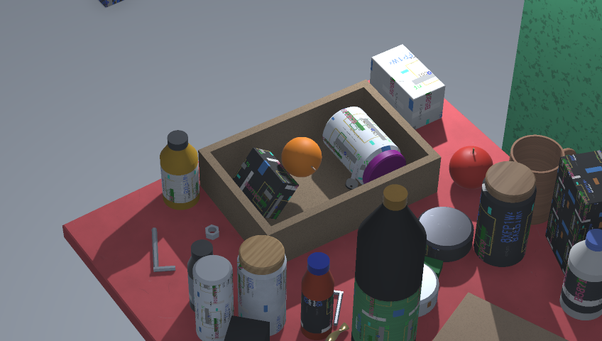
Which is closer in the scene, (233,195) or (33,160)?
(233,195)

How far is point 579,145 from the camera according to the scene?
2.646m

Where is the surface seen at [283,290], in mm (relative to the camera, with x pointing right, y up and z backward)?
(-23, -162, -2034)

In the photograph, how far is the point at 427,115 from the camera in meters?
2.372

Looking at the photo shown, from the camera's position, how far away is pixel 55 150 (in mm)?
3613

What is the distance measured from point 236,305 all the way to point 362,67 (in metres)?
1.791

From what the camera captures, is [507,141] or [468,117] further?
[468,117]

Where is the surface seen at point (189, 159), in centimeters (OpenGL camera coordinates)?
(-16.2, 1.6, -219.2)

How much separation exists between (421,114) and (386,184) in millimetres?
206

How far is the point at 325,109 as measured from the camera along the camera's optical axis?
7.607 ft

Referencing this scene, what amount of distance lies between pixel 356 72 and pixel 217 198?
163.0 cm

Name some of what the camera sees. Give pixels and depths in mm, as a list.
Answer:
- key (352, 180): 2221 mm
- nut (211, 229): 2218 mm

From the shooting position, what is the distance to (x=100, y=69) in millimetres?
3818

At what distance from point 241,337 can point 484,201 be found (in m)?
0.392

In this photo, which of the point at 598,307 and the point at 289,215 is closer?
the point at 598,307

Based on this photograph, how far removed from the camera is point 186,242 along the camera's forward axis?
2206 millimetres

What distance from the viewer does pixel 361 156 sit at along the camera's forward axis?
223.7cm

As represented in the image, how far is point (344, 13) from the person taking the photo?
3988 mm
